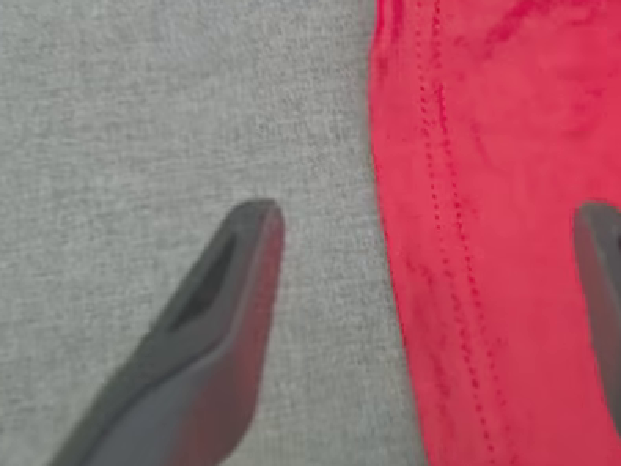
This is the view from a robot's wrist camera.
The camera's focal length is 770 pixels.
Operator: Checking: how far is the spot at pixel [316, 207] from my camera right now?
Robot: About 17.3 centimeters
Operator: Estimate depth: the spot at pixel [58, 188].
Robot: About 18.5 centimeters
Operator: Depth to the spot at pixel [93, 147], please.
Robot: About 18.7 centimeters
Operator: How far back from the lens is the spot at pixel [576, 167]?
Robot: About 16.4 centimeters
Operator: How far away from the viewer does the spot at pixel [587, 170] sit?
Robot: About 16.4 centimeters
